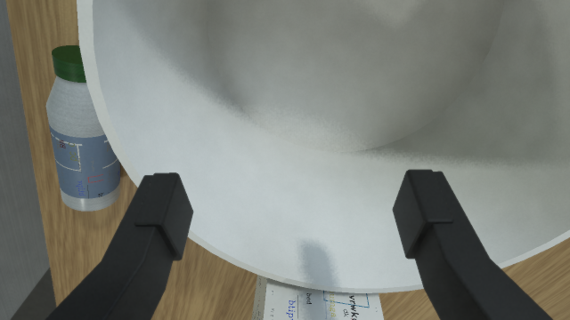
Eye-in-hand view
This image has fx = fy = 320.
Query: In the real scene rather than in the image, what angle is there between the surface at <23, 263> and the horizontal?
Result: 90°
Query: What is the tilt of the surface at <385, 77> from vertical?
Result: 90°
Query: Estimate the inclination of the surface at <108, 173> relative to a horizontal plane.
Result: 64°
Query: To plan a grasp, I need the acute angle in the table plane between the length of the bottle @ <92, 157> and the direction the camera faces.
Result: 12°
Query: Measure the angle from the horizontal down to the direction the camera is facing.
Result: 54°
